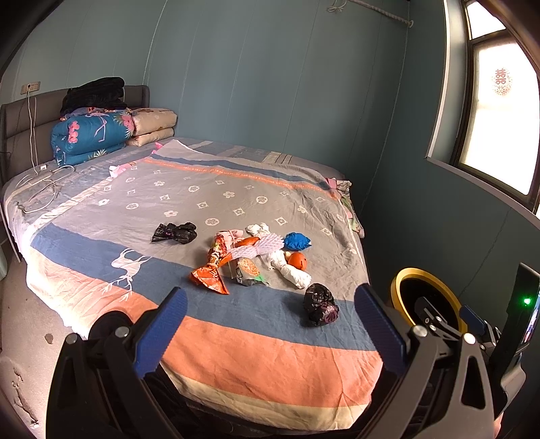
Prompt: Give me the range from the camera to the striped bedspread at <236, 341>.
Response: 31.2cm

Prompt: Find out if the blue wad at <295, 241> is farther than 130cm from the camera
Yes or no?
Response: no

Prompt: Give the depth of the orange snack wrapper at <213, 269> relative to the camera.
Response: 40.5cm

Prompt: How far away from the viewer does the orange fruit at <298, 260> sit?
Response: 49.9cm

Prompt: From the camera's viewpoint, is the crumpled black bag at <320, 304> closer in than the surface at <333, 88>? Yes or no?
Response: yes

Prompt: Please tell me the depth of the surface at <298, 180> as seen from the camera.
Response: 100.1cm

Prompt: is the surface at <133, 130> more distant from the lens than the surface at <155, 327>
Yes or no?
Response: yes

